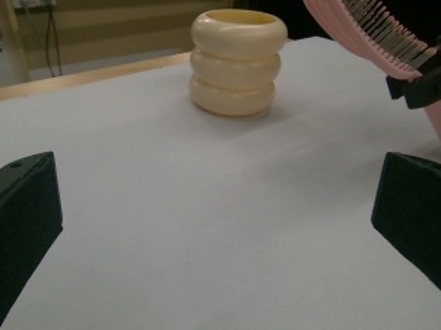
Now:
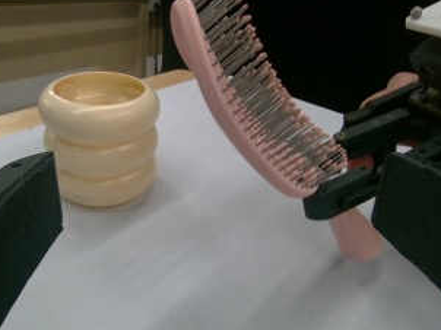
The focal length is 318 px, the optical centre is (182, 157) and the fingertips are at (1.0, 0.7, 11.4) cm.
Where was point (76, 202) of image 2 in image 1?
[210, 110]
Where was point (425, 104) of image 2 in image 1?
out of view
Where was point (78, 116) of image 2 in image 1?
[224, 33]
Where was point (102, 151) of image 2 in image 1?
[238, 65]
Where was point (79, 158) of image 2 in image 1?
[219, 70]
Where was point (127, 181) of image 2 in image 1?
[252, 96]
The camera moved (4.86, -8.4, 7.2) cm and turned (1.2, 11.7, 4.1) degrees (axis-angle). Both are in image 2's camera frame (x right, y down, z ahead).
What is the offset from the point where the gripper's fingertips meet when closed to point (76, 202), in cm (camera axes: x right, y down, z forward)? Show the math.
Same point in image 1: (210, 110)
Lens distortion: small
Without the rotation = (210, 110) rotated by (-1.2, -11.7, -4.1) degrees = (142, 117)
Shift in y = 117 − 202 = -85 px
Pixels from centre = 117 − 157 = -40 px
Depth = (focal length × move down − pixels from centre × move ahead) ÷ shift = (318 × (-8.4) − (-40) × 7.2) ÷ (-85) = (-2671.2 − (-288)) ÷ (-85) = -2383.2 ÷ (-85) = 28.0 cm
Right of the camera = (x − centre x) × depth ÷ focal length = (76 − 182) × 28.0 ÷ 318 = -9.3 cm
Down from the camera = (y − centre y) × depth ÷ focal length = (202 − 157) × 28.0 ÷ 318 = 4.0 cm
From the fingertips = (right, down, depth) − fingertips = (-9.3, 4.0, 28.0) − (1.0, 0.7, 11.4) = (-10.3, 3.3, 16.6) cm
Would closing now pinch that exact spot? no
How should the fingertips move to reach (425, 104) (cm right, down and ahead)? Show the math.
Same point in image 1: out of view, so can't triangulate
Depth ≈ 19.7 cm
Right of the camera ≈ 15.2 cm
Down from the camera ≈ -3.4 cm
From the fingertips = (right, down, depth) − fingertips = (15.2, -3.4, 19.7) − (1.0, 0.7, 11.4) = (14.2, -4.1, 8.3) cm
Would closing now pinch that exact spot? no
